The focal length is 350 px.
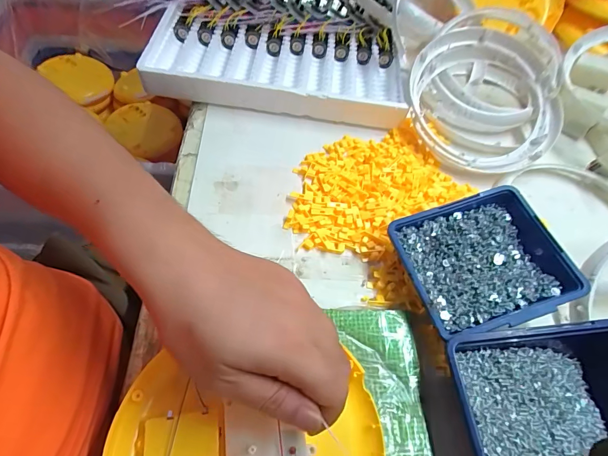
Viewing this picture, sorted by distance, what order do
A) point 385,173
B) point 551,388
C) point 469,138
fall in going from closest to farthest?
point 551,388 < point 385,173 < point 469,138

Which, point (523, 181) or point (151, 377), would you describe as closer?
point (151, 377)

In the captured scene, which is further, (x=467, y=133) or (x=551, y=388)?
(x=467, y=133)

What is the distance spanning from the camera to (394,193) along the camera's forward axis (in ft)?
1.302

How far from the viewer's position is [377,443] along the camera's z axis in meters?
0.253

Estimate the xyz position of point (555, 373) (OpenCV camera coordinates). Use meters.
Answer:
(0.203, 0.117, 0.283)

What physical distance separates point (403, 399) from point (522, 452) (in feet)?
0.278

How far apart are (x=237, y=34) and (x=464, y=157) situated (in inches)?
14.09

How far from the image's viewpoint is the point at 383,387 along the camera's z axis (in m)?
0.290

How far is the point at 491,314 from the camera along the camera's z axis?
302 mm

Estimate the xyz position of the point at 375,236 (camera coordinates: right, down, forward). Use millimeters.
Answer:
(75, 9, 368)

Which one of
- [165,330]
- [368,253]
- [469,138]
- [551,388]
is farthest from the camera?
[469,138]

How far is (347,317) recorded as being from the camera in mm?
319

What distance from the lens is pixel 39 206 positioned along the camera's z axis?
261 mm

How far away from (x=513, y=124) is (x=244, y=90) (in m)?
0.359

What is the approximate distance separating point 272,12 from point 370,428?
548 mm

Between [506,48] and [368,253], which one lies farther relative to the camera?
[506,48]

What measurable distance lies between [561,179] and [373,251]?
0.286m

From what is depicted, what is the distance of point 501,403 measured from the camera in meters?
0.268

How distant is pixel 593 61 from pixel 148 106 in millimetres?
946

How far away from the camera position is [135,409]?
0.809 feet

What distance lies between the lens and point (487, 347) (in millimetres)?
282

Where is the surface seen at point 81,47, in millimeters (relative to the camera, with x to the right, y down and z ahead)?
(-629, -510, 994)
